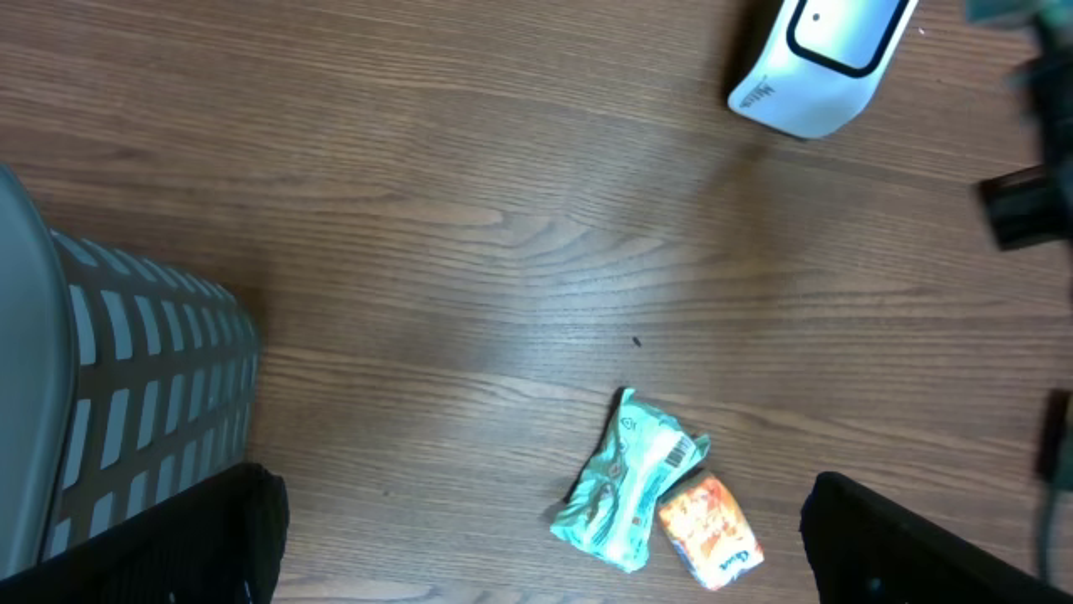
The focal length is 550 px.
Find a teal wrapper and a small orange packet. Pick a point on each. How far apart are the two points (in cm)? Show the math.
Teal wrapper: at (649, 452), depth ≈ 39.6 cm
Small orange packet: at (701, 519), depth ≈ 40.2 cm
Gap in the image plane ≈ 6.5 cm
Depth gap = 40.2 - 39.6 = 0.6 cm
Total distance = sqrt(gap in the image plane^2 + depth gap^2) = sqrt(6.5^2 + 0.6^2) = 6.5 cm
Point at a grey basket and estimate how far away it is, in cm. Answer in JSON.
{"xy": [143, 421], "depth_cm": 20.6}
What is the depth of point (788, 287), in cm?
44.2
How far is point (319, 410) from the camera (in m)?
0.393
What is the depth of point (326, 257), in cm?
39.5
